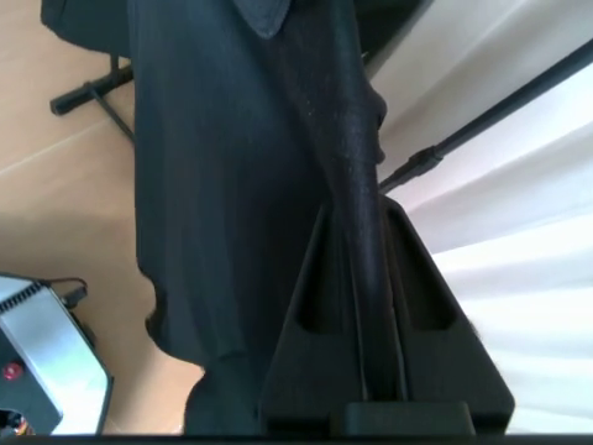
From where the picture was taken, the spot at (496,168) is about 30.6in away.
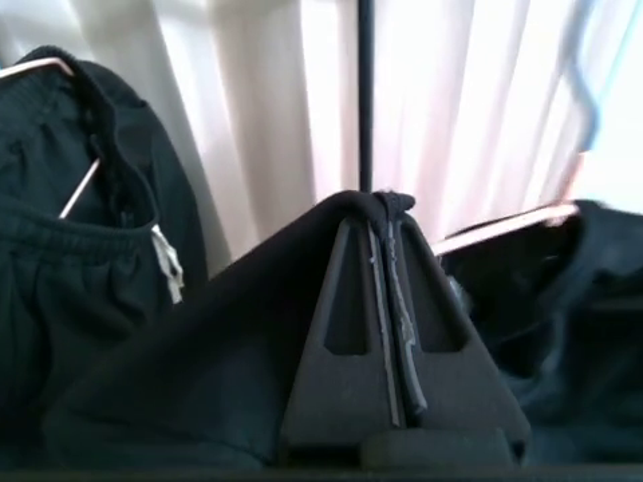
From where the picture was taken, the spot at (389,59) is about 32.0in away.
